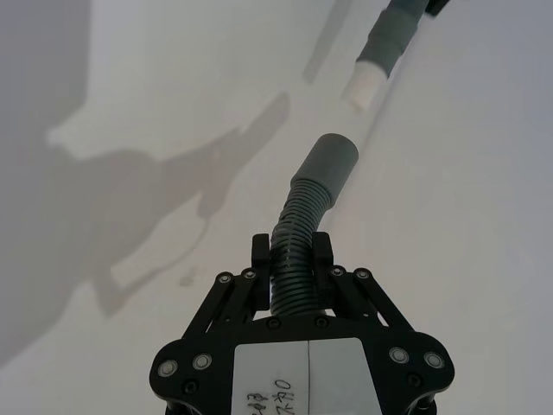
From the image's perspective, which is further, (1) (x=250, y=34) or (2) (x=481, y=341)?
(2) (x=481, y=341)

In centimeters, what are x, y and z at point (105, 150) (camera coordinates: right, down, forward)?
(-8.6, -2.9, 17.0)

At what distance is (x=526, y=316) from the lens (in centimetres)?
41.8

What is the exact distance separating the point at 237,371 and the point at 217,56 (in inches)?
6.39

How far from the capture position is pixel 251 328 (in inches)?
4.51

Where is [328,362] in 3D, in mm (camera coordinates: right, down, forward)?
(16, 47, 103)

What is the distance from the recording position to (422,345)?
0.362 ft

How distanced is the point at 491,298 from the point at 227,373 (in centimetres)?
45.1

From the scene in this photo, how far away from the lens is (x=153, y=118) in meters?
0.178

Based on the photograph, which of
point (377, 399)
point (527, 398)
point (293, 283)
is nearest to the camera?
point (377, 399)

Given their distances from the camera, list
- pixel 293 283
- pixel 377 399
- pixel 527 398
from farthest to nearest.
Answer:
pixel 527 398 → pixel 293 283 → pixel 377 399

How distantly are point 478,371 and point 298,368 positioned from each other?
43.5 cm

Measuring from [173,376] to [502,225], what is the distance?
1.599 ft

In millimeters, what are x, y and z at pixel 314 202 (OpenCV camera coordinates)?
(21, -3, 180)

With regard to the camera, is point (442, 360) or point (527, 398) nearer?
point (442, 360)

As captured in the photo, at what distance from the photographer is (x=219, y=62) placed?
0.191m

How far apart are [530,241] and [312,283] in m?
0.420

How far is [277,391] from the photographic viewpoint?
98 mm

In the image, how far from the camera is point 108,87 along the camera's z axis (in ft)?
0.541

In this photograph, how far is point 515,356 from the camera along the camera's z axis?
414mm

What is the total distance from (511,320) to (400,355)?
420 millimetres

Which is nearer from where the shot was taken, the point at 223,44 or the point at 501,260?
the point at 223,44

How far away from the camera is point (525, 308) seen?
420mm
